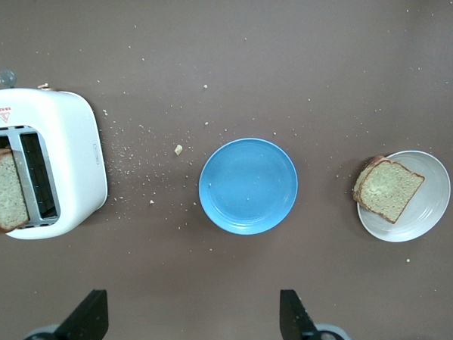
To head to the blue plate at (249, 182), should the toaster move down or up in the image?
down

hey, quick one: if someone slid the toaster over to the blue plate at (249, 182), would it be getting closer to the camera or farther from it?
farther

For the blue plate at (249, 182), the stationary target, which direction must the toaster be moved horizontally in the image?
right

